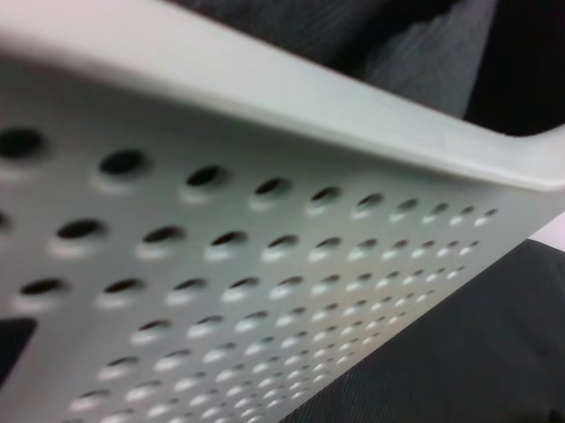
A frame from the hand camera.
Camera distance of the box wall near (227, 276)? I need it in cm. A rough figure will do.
approximately 9 cm
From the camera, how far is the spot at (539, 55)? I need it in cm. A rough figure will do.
approximately 12 cm
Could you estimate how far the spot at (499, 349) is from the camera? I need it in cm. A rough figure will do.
approximately 43 cm
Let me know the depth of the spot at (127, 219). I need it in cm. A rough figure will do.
approximately 7 cm
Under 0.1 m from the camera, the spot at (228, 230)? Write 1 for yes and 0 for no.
1
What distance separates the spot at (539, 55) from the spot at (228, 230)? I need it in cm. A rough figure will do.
approximately 7 cm
